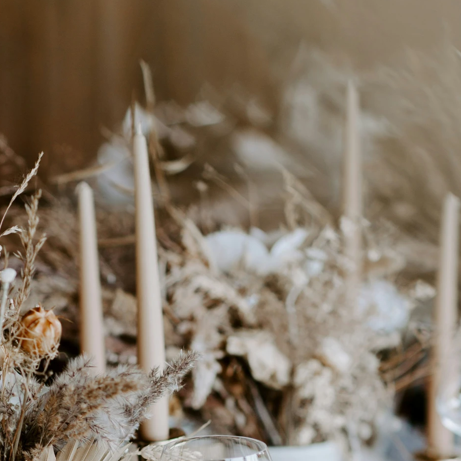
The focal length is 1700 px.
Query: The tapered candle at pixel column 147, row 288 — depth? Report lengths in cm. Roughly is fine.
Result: 136
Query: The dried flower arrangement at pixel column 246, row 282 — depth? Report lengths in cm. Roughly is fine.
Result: 162
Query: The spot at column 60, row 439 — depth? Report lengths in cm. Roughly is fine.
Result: 118
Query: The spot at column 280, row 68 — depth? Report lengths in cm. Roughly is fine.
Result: 221
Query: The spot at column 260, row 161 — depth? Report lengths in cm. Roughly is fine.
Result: 220
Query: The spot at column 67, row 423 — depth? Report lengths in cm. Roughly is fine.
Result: 117
